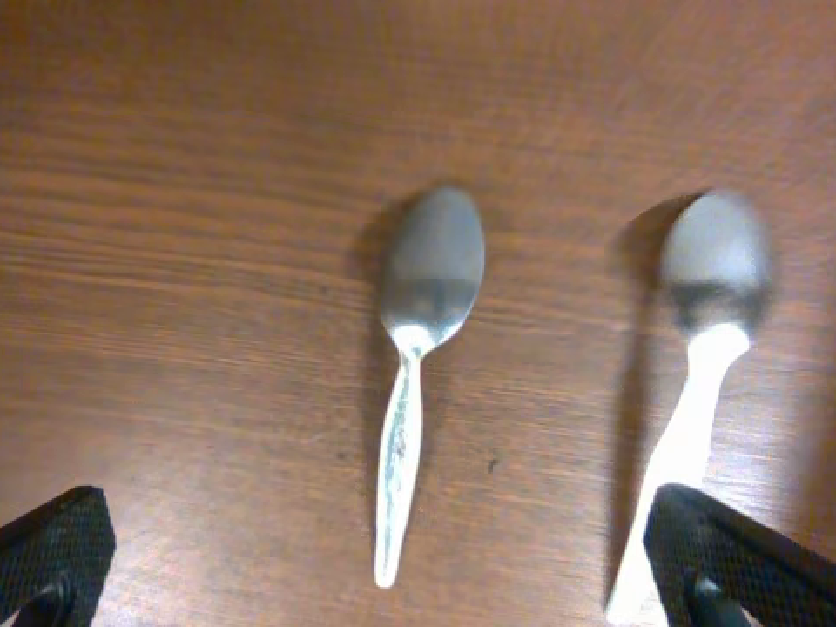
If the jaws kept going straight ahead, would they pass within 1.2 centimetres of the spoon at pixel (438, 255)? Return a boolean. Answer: false
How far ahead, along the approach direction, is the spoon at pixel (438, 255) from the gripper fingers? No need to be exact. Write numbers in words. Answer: seven centimetres
